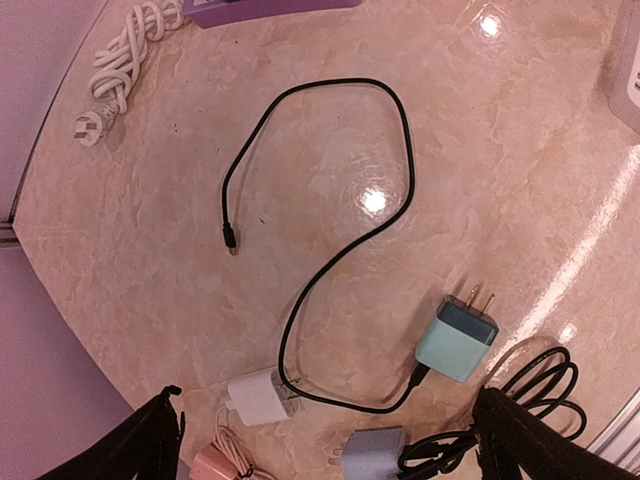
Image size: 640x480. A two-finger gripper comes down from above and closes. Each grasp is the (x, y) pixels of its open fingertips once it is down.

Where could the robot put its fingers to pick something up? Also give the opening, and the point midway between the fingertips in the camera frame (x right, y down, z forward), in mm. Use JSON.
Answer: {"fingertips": [[414, 314], [491, 356]], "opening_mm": 64, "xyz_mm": [91, 65, 224]}

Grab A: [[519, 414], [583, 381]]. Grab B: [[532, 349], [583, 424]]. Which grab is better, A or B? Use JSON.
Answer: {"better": "A", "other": "slips"}

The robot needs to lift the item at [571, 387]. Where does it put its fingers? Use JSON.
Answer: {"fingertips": [[522, 430], [595, 336]]}

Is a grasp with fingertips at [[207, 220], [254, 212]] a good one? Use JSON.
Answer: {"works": true}

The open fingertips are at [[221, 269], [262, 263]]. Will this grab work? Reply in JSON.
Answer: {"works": false, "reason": "misses"}

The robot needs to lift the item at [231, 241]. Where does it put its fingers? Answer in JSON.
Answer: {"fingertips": [[215, 226], [246, 219]]}

